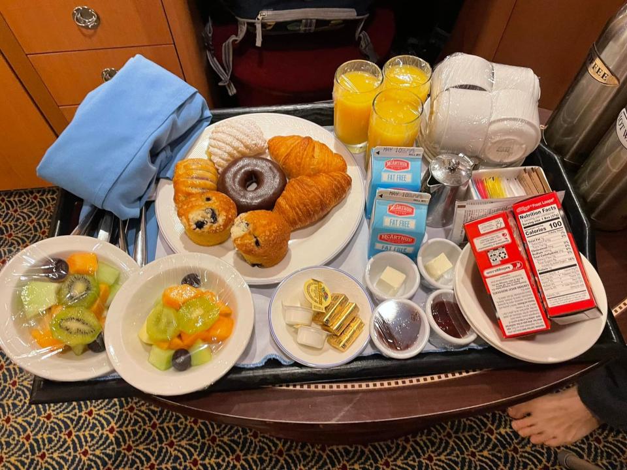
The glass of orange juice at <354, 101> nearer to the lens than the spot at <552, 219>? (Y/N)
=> N
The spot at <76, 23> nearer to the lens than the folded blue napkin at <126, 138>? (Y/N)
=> N
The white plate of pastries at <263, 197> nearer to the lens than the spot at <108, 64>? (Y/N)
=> Y
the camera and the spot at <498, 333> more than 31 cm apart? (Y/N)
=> Y
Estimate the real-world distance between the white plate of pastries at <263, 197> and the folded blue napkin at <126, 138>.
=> 18 cm
